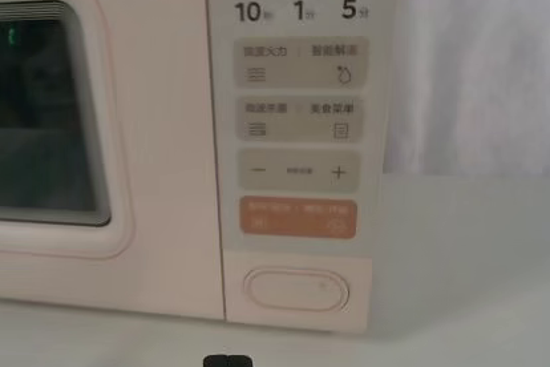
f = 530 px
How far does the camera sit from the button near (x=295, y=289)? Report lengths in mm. 289mm
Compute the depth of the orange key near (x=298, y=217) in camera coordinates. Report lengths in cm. 26.8cm
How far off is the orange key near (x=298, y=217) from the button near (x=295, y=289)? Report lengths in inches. 1.8in
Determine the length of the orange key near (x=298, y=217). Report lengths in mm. 59mm
